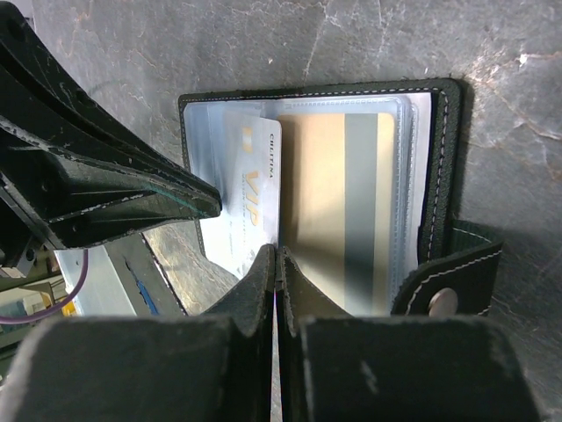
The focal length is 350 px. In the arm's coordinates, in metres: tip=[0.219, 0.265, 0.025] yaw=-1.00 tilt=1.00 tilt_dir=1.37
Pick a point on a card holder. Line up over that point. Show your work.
Card holder: pixel (442, 285)
Where the gripper would land: (301, 243)
Gap right in the picture ~ 0.076 m
Gap up in the picture ~ 0.019 m (as if seen from straight overhead; perspective puts the point's pixel below the landing spot)
Picture right, in the arm's axes = (cos(yaw), sin(yaw)) = (cos(-1.00), sin(-1.00)) = (0.540, -0.841)
Picture up, in the arm's axes = (-sin(yaw), cos(yaw)) = (0.841, 0.540)
Move = gap right * picture right + gap up * picture up = 0.076 * (0.540, -0.841) + 0.019 * (0.841, 0.540) = (0.057, -0.054) m
Goal = tip + move = (0.219, 0.265) + (0.057, -0.054) = (0.276, 0.211) m
Length of the move = sqrt(0.057**2 + (-0.054)**2) = 0.079 m
Already lined up (within 0.02 m)? 0.079 >= 0.02, so no
